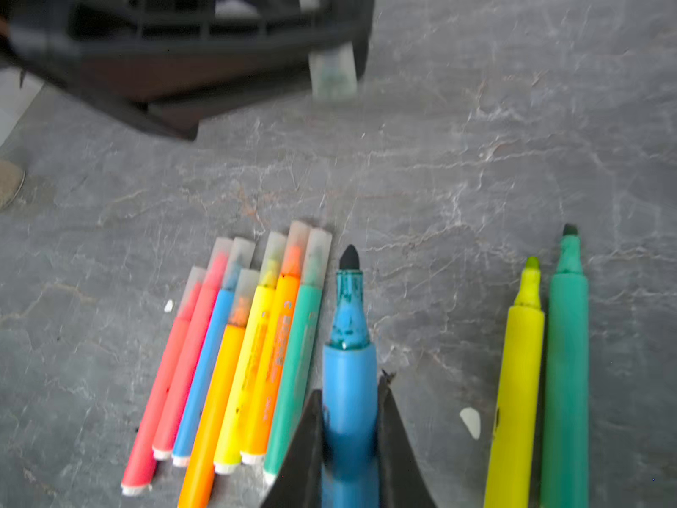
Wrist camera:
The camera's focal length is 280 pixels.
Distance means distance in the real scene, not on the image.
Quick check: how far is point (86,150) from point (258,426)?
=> 37.6 centimeters.
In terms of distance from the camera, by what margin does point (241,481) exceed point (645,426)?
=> 5.4 centimeters.
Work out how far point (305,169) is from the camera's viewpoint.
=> 22.1 centimeters.
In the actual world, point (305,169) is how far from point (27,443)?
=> 29.8 centimeters.
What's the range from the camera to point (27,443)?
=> 24.1 centimeters.
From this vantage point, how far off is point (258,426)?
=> 16.3 centimeters.
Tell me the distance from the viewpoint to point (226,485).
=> 17.4 centimeters.
